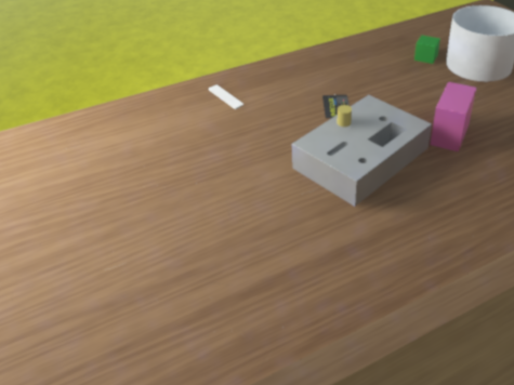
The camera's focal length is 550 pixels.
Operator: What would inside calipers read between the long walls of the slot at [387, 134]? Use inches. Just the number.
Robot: 1.3
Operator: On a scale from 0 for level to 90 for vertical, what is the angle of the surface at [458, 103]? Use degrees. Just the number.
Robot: 0
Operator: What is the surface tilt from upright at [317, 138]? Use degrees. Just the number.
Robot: 90
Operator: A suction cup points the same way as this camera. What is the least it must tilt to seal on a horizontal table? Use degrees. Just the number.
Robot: 48
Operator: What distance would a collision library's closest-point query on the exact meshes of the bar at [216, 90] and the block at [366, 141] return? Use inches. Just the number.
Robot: 8.6
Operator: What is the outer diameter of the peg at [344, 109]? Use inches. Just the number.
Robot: 1.0
